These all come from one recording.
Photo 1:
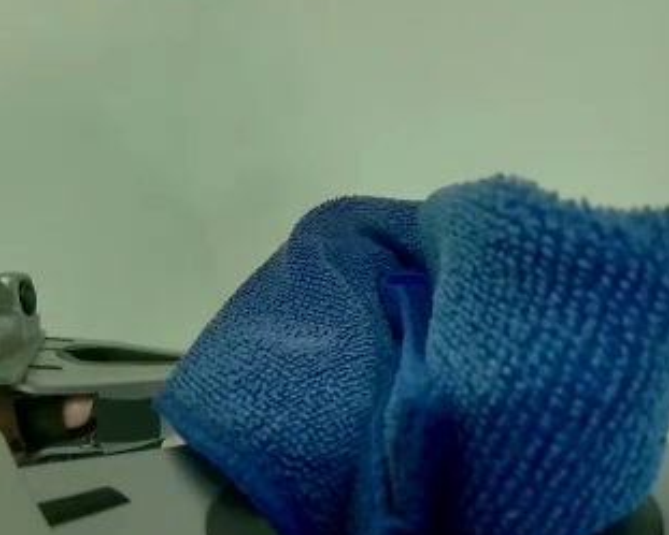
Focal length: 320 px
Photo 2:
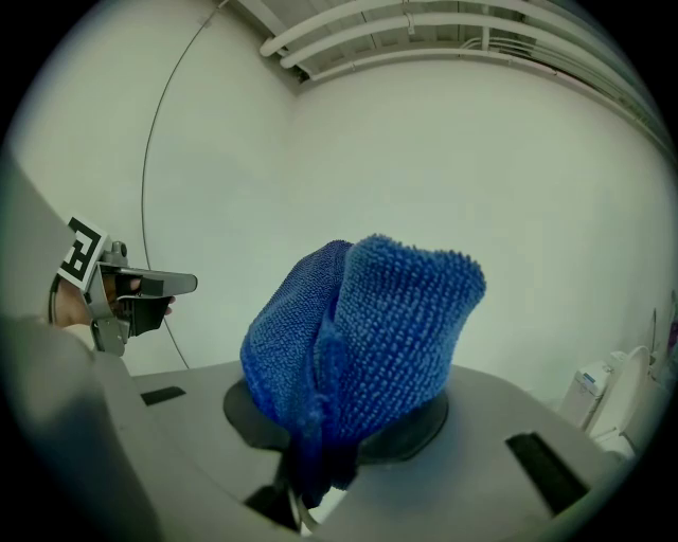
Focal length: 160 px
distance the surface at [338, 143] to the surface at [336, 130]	4 inches
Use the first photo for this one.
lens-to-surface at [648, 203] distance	8 inches
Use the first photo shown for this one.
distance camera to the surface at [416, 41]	12 inches
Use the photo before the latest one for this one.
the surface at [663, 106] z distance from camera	7 inches
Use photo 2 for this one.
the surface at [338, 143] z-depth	32 inches
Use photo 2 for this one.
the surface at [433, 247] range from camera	26 inches
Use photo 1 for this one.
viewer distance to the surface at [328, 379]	3 inches
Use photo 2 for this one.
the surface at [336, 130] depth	32 inches
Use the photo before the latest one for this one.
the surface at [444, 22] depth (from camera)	11 inches
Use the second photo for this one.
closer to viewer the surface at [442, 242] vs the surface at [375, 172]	the surface at [442, 242]
